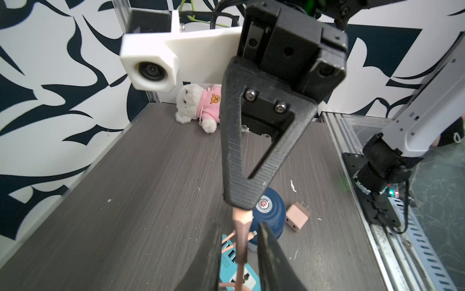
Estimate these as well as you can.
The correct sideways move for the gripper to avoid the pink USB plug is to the left.
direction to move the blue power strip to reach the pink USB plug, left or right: right
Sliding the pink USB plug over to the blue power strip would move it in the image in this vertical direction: down.
